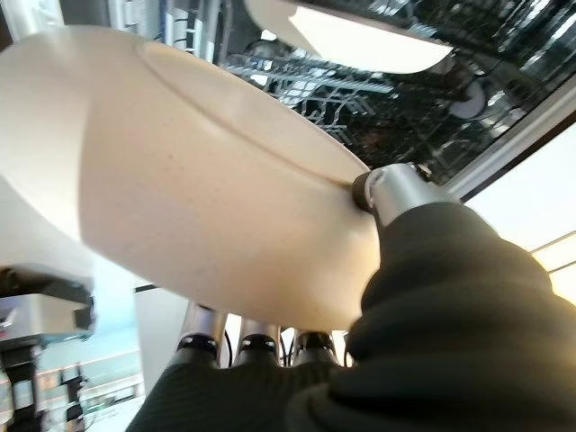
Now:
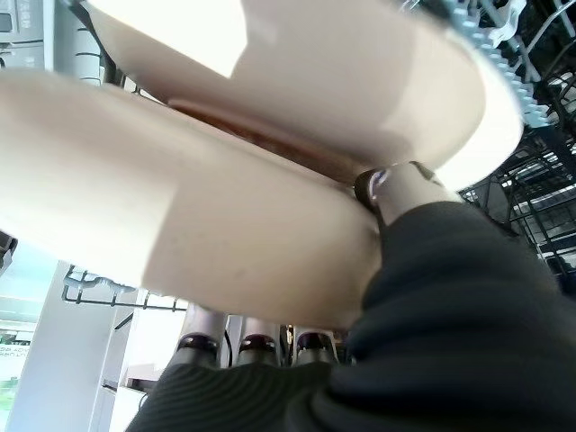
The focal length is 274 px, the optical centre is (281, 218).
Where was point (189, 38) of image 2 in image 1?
out of view
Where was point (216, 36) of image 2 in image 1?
out of view
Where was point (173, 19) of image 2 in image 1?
out of view
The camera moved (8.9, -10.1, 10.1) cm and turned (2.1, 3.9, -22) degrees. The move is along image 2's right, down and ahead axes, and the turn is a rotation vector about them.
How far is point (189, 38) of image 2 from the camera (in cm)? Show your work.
Same point in image 1: out of view, so can't triangulate
Depth by eye ≈ 8.8 cm
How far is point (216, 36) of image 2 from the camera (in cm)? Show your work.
Same point in image 1: out of view, so can't triangulate
Depth by eye ≈ 8.7 cm
